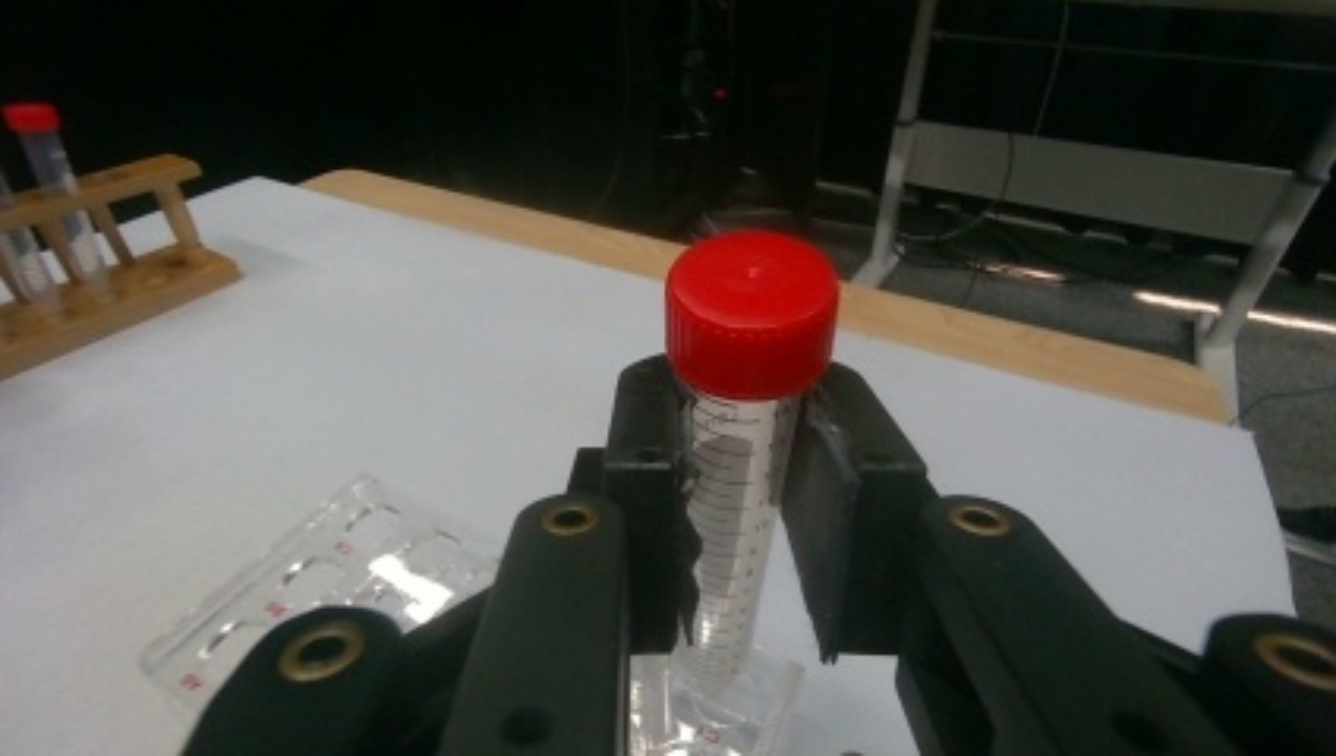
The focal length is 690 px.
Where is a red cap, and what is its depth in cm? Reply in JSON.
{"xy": [754, 281], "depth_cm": 6.8}
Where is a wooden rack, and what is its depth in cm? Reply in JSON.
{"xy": [168, 275], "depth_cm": 46.7}
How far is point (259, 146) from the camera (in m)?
1.357
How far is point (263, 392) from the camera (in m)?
0.383
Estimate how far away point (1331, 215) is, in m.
1.624
